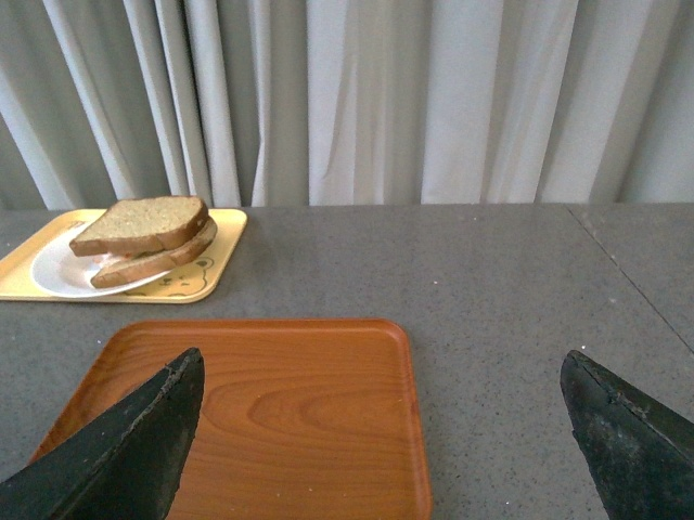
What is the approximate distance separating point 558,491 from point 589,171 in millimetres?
505

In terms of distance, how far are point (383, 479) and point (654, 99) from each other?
676mm

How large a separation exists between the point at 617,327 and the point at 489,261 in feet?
0.548

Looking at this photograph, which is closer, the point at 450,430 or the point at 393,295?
the point at 450,430

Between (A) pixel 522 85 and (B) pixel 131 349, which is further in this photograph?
(A) pixel 522 85

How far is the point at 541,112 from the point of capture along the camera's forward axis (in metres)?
0.595

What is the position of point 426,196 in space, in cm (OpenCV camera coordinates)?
(12.7, -11.0, 69.7)

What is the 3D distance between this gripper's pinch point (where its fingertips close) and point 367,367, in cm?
32.5

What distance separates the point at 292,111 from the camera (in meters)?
0.640

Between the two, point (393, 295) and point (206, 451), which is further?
point (393, 295)

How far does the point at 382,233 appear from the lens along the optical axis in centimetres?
64.0

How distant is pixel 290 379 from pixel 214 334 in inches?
4.34

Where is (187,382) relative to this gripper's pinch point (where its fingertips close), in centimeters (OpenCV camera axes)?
(-4.1, 0.2, -1.2)

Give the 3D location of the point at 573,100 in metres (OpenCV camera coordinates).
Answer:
(0.322, -0.236, 0.611)

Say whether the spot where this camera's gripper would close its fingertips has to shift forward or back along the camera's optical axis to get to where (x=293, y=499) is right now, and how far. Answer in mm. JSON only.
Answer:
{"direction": "forward", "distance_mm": 212}

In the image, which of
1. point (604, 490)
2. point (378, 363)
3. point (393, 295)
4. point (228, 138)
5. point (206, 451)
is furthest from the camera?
point (228, 138)

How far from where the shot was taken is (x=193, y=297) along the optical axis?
1.675ft

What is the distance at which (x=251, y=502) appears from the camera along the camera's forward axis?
12.26 inches

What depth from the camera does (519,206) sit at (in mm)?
707

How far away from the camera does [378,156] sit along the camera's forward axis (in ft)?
2.175

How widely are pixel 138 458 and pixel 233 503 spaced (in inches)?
11.02

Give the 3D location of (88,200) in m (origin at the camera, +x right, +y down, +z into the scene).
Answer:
(-0.452, -0.112, 0.747)

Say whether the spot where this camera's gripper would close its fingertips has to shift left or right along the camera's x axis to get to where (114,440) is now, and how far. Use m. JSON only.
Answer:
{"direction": "left", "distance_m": 0.045}

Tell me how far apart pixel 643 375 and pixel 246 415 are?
1.215 feet

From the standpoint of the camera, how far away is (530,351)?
1.427 feet

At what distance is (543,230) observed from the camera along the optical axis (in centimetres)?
64.2

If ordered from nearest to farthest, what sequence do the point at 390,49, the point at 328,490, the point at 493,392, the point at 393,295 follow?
1. the point at 328,490
2. the point at 493,392
3. the point at 393,295
4. the point at 390,49
